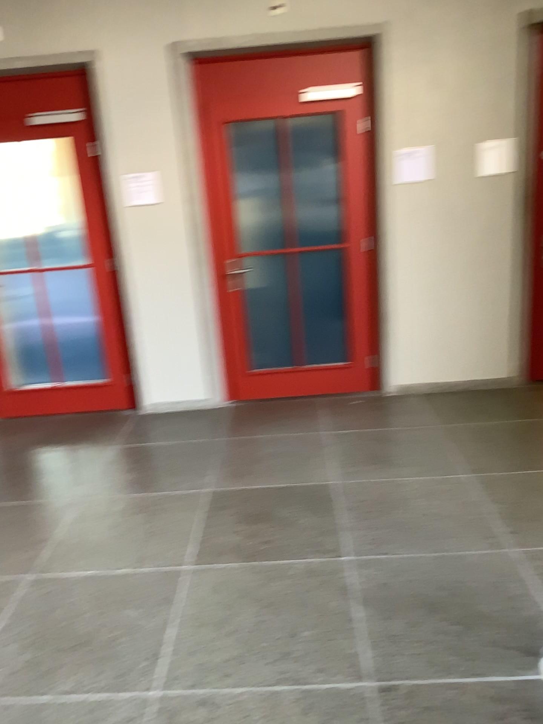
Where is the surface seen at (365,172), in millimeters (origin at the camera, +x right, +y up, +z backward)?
(633, 1286, -4102)

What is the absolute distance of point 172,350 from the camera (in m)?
4.40

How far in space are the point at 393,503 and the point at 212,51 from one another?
3002 mm

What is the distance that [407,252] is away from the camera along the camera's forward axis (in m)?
4.20

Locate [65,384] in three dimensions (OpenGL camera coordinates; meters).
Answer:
(-1.62, -0.19, -4.67)

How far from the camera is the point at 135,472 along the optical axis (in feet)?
11.6

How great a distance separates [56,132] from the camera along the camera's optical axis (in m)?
4.05

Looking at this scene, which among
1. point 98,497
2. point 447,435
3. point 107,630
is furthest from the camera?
point 447,435

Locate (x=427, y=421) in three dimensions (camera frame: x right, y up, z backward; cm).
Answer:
(101, -40, -392)

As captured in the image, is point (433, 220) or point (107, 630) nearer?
point (107, 630)

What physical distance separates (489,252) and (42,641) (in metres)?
3.58

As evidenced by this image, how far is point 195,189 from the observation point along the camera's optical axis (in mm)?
4105

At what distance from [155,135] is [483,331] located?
8.78ft

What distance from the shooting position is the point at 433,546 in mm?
2598

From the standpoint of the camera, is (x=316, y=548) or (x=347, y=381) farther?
(x=347, y=381)

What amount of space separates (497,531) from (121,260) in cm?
298

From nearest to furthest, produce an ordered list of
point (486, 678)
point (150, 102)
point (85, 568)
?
1. point (486, 678)
2. point (85, 568)
3. point (150, 102)

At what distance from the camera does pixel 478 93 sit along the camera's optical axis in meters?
3.91

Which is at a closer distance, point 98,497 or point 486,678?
point 486,678

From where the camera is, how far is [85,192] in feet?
13.6

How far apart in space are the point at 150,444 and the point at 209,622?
1821mm

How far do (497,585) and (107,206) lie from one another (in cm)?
335

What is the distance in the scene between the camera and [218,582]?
2.46 m
